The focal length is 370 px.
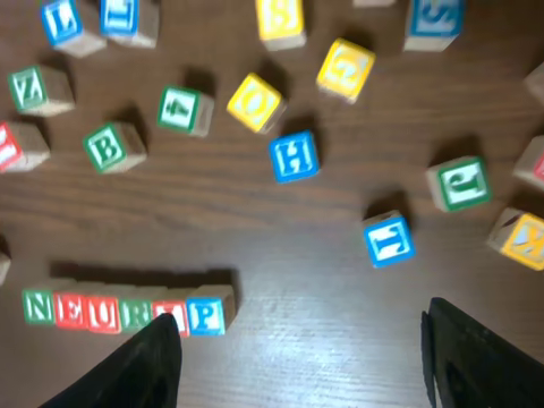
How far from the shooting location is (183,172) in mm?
314

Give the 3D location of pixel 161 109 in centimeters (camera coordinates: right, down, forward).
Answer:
(-8.2, -7.1, 27.9)

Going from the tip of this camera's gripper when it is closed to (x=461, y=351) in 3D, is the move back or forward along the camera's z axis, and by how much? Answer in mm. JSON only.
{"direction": "back", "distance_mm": 23}

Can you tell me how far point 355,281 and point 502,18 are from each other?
220mm

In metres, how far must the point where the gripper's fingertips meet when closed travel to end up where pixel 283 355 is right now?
0.242

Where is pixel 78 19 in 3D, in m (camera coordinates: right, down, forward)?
(-0.145, -0.139, 0.283)

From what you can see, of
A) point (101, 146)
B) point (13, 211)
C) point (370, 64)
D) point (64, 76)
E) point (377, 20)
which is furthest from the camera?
point (13, 211)

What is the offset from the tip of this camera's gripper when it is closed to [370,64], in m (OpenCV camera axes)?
(0.061, -0.128, 0.147)

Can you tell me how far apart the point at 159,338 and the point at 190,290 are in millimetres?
244

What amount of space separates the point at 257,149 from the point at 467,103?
0.528 feet

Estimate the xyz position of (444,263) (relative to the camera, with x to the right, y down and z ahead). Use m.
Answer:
(0.134, 0.046, 0.277)

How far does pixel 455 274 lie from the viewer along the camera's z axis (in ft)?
0.908

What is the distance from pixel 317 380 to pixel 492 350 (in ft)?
0.915

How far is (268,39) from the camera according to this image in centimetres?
25.6

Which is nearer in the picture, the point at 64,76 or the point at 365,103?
the point at 365,103

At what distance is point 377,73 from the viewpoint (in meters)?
0.270

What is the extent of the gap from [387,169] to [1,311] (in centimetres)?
38.9

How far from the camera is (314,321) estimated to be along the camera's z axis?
30.6 cm

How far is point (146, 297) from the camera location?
311 millimetres

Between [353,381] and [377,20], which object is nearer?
[377,20]

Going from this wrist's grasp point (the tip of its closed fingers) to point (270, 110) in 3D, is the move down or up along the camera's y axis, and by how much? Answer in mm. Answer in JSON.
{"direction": "up", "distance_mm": 101}

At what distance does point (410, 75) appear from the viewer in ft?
0.870

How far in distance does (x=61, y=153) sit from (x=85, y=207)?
52mm

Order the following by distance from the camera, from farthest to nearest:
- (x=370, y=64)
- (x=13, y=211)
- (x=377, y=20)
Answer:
(x=13, y=211), (x=377, y=20), (x=370, y=64)

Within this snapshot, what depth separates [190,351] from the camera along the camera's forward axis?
336 mm

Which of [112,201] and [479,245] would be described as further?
[112,201]

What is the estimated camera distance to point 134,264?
13.20 inches
